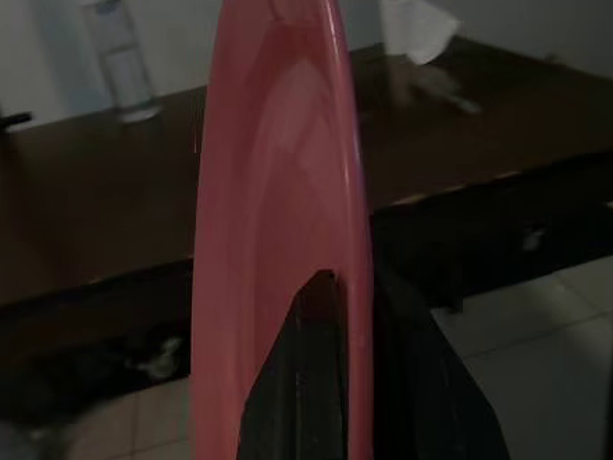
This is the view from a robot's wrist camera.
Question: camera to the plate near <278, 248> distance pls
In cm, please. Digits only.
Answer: 16.4

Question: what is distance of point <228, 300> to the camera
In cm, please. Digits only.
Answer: 20.5

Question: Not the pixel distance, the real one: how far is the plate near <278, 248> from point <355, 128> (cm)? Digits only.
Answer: 9.3

